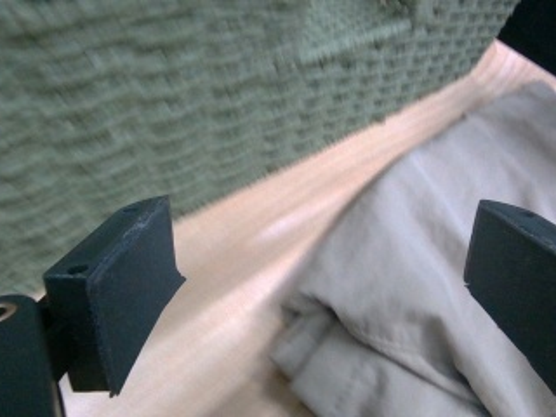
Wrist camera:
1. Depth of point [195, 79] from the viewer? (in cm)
~13.7 cm
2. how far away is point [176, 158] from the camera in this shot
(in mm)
~162 mm
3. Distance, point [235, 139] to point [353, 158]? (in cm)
~9.5 cm
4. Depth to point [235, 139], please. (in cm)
~17.9 cm
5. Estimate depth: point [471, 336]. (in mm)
~180 mm
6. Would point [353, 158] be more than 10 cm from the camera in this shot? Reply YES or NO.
YES
